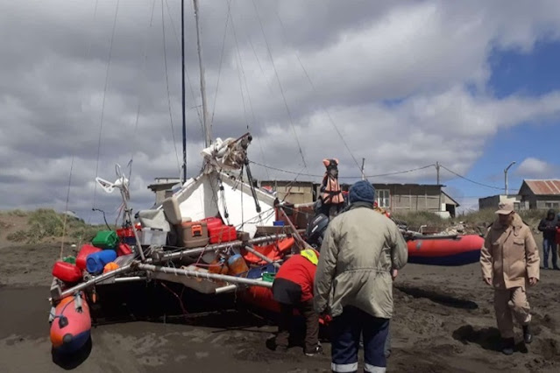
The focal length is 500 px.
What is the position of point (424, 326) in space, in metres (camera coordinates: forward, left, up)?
(7.26, -2.09, -2.02)

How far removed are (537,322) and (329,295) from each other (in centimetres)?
470

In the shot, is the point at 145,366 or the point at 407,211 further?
the point at 407,211

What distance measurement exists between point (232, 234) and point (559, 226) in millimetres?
9876

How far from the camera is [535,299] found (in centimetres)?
877

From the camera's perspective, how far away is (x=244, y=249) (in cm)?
837

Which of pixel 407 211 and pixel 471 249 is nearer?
pixel 471 249

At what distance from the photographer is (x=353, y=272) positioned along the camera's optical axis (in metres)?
3.84

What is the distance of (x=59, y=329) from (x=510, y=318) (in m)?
5.49

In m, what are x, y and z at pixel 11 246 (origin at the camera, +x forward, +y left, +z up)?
(21.30, 11.39, -2.55)

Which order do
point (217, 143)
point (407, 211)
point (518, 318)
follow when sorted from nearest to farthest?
1. point (518, 318)
2. point (217, 143)
3. point (407, 211)

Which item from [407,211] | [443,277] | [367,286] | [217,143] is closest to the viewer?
[367,286]

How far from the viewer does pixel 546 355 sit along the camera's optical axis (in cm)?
582

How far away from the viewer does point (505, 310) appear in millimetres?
6023

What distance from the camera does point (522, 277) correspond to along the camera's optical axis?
19.4ft

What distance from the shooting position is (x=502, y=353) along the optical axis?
19.5 ft

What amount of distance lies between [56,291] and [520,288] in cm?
620

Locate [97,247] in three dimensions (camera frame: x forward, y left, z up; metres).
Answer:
(9.30, 3.38, -1.13)

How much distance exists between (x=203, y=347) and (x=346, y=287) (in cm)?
341

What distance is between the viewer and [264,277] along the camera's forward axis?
23.4ft

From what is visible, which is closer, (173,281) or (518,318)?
(518,318)

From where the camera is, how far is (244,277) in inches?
299

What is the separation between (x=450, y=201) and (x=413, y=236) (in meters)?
34.8
